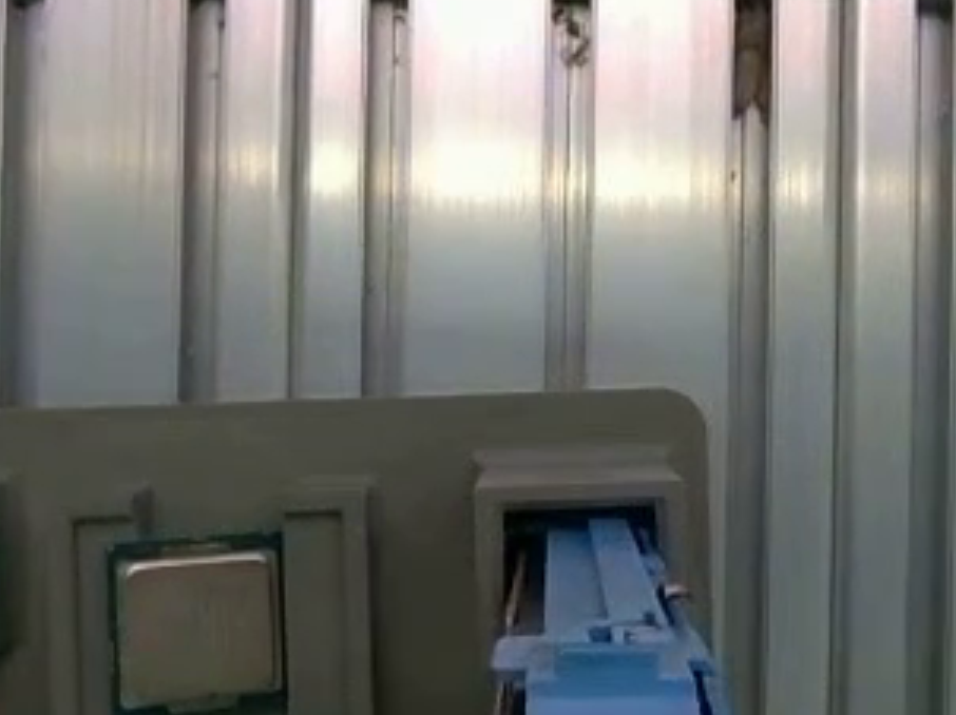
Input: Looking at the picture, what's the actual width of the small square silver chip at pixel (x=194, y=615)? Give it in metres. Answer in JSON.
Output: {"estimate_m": 0.031}
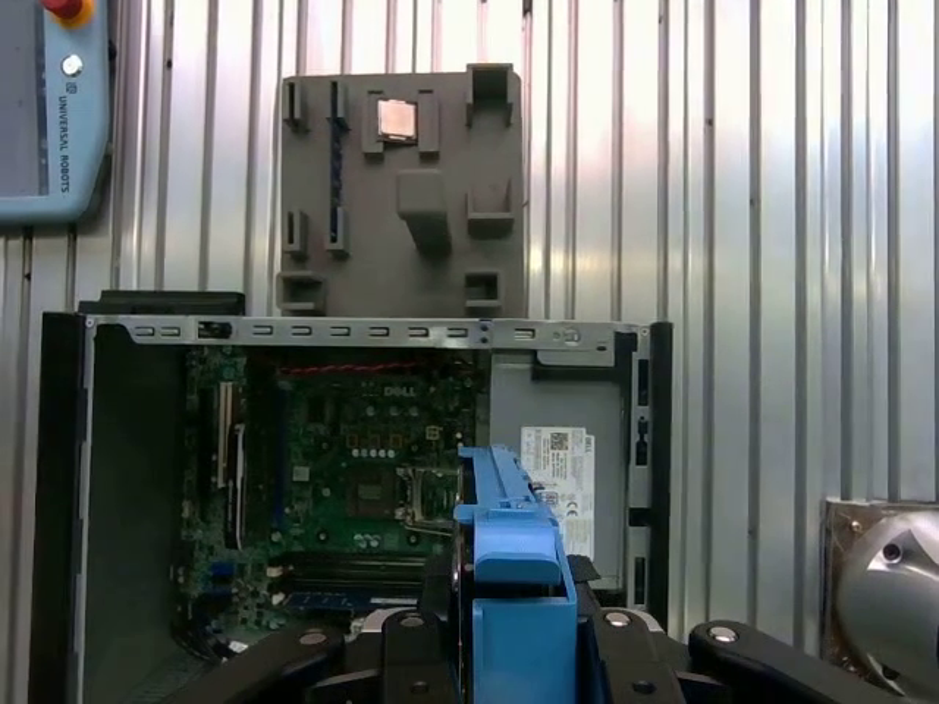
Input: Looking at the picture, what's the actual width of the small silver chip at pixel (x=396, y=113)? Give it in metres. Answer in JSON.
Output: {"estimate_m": 0.031}
